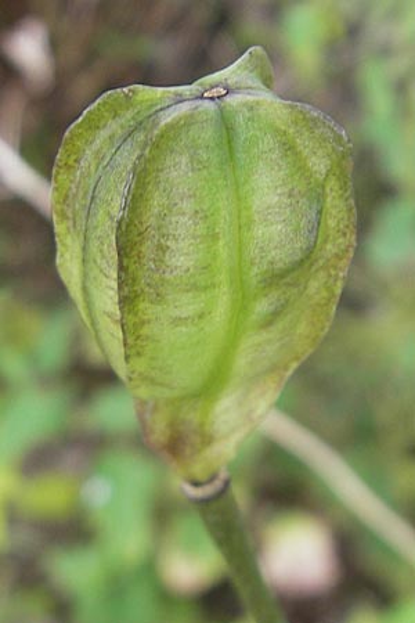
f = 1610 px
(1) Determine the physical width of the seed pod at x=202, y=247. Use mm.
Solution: Something like 22 millimeters.
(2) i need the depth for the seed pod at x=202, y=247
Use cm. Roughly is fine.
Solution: The camera is 12 centimeters from the seed pod at x=202, y=247.
